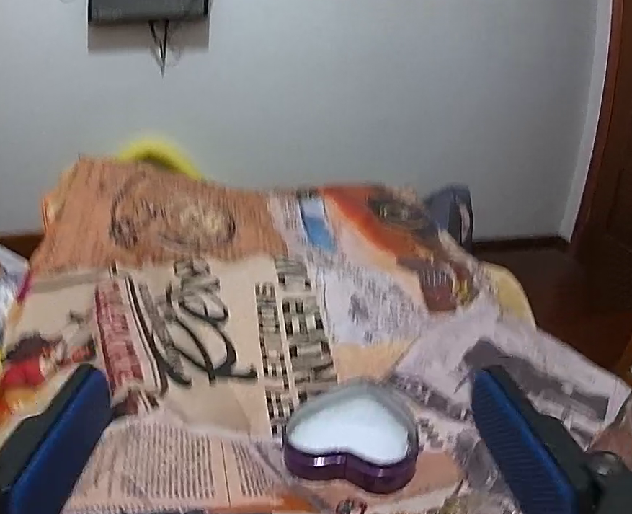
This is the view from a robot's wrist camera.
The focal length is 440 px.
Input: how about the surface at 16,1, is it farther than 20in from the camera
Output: yes
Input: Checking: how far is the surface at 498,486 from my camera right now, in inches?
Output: 11.2in
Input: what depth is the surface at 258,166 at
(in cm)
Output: 157.4cm
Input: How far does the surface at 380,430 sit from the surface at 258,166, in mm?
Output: 1362mm
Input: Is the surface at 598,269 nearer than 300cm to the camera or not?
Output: yes
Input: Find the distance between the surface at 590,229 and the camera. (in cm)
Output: 197.2cm
